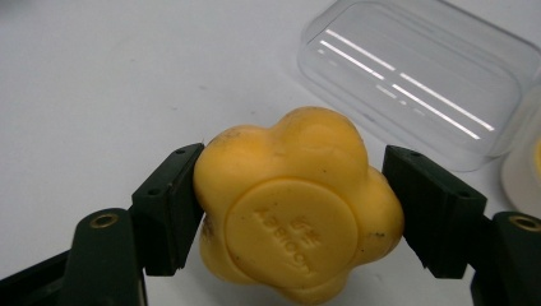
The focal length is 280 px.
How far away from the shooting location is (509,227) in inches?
2.42

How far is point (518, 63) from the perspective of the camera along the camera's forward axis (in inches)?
7.34

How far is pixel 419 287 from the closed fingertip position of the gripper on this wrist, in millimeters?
82

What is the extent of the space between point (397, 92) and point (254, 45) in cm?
9.9

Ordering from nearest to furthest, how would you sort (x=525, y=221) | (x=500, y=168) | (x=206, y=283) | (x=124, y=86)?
(x=525, y=221), (x=206, y=283), (x=500, y=168), (x=124, y=86)

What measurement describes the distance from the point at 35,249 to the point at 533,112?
0.931ft

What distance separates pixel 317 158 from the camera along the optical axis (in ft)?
0.212

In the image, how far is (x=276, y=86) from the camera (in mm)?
175

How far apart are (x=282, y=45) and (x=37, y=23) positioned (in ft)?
0.574

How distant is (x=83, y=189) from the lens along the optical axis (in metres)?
0.145

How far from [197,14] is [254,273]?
7.52 inches

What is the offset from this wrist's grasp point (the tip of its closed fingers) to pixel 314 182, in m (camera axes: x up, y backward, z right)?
(0.001, 0.047, 0.002)

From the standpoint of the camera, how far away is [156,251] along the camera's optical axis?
0.067 meters

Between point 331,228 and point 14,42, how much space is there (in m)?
0.242

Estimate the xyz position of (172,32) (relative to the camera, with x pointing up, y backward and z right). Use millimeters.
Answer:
(86, -194, -68)

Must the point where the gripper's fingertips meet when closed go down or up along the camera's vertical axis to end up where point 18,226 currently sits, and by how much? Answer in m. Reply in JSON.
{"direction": "down", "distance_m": 0.028}

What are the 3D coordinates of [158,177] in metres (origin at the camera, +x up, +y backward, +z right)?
(-0.006, -0.071, -0.028)

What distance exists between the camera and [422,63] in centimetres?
18.5

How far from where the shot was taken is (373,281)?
128 mm

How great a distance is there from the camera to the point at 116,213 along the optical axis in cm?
6.5

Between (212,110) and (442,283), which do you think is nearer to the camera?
(442,283)

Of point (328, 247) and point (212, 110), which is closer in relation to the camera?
point (328, 247)

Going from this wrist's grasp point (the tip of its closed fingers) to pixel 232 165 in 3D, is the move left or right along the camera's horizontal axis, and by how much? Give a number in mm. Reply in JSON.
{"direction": "left", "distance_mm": 18}

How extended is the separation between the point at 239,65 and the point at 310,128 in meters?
0.128

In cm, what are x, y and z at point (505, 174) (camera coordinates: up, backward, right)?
(-1.0, -13.6, 11.8)

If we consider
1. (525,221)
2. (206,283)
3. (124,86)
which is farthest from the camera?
(124,86)

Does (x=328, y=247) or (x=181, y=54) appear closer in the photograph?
(x=328, y=247)
